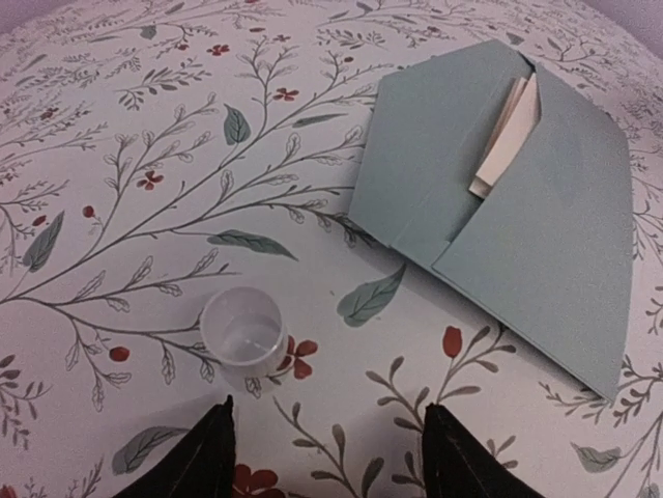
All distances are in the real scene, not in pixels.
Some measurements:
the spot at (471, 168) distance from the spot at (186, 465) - 157 mm.
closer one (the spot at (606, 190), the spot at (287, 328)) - The spot at (287, 328).
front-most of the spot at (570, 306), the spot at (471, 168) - The spot at (570, 306).
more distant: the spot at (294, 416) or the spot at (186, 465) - The spot at (294, 416).
